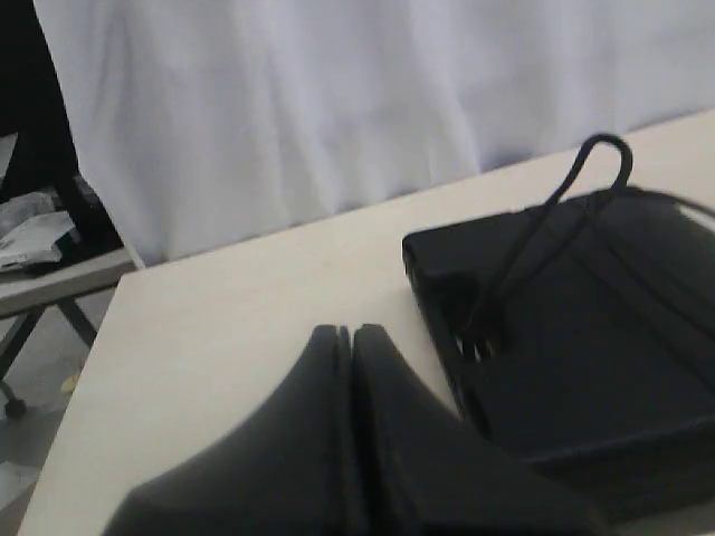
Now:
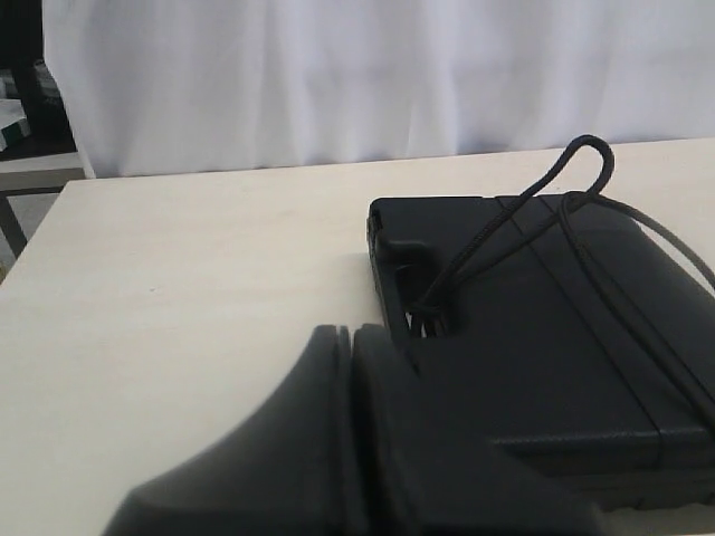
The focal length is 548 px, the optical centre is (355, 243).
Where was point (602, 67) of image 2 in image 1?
[607, 58]
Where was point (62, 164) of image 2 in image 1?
[113, 261]
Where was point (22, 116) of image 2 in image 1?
[72, 225]
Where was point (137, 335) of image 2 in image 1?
[205, 410]
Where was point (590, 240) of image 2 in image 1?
[628, 232]
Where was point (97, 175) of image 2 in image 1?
[147, 265]
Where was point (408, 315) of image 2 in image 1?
[458, 341]
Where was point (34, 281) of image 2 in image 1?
[104, 376]
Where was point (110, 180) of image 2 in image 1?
[159, 266]
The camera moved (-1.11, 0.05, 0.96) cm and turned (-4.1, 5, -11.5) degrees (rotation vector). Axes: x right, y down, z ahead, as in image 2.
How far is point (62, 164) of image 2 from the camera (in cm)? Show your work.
Same point in image 1: (113, 261)
Lens distortion: small
Without the rotation = (113, 261) rotated by (4.1, -5, 11.5) degrees = (58, 166)
Disparity in x = 58 − 62 = -4 px, too small to triangulate
Estimated depth ≈ 70.7 cm
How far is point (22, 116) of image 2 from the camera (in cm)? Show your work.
Same point in image 1: (72, 225)
Lens distortion: small
Without the rotation = (72, 225) rotated by (4.1, -5, 11.5) degrees = (20, 119)
Disparity in y = 119 − 116 = 3 px, too small to triangulate
Estimated depth ≈ 75.0 cm
